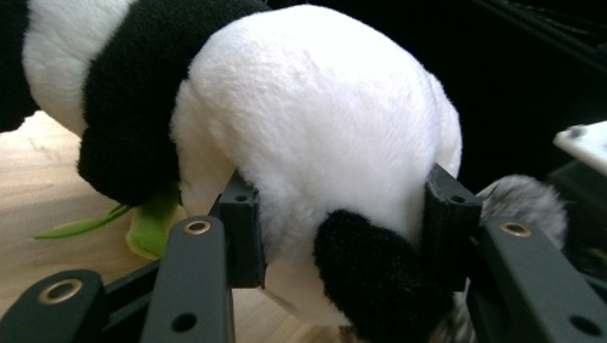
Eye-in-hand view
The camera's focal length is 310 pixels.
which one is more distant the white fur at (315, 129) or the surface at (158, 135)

The surface at (158, 135) is farther.

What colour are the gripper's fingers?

The gripper's fingers are dark grey to black.

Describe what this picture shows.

A robot gripper is holding a black and white stuffed animal above a light wooden surface, with something green and a patch of grey fluff nearby.

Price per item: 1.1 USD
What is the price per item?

The price per item is 1.1 USD.

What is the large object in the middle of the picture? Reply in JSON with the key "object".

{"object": "plush panda toy"}

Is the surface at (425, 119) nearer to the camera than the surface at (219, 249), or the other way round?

It's the surface at (219, 249).

